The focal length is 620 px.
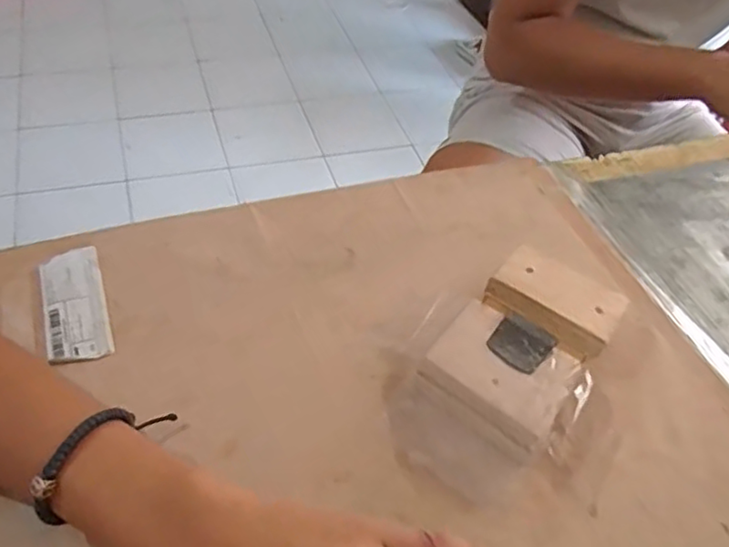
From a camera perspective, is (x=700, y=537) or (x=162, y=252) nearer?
(x=700, y=537)

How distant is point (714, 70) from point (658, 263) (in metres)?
0.31

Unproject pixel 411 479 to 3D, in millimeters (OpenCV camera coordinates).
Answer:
(25, 114, 346)

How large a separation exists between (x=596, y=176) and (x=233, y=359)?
361 mm

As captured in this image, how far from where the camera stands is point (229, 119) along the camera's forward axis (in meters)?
2.01

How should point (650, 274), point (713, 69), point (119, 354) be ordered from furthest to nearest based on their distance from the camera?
point (713, 69)
point (650, 274)
point (119, 354)

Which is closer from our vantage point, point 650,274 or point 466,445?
point 466,445

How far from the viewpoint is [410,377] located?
1.250 feet

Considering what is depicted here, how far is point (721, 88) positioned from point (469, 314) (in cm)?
47.3

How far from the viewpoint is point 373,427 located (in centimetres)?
36.5

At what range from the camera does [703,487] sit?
0.36 m

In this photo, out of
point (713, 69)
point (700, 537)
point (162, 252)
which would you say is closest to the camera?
point (700, 537)

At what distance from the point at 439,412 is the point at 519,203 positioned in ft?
0.69

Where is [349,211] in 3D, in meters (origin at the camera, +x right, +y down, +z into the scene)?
(-0.012, -0.047, 0.475)

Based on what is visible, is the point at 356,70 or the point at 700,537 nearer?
the point at 700,537

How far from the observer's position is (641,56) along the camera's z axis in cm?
73.0

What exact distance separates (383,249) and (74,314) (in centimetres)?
21.6

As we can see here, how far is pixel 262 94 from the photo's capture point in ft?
6.74

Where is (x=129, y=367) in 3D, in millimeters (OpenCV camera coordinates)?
(-145, 58, 376)

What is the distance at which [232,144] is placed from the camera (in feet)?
6.52

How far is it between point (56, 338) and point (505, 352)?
0.914ft

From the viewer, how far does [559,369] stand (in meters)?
0.37

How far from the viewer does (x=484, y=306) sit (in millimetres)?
390
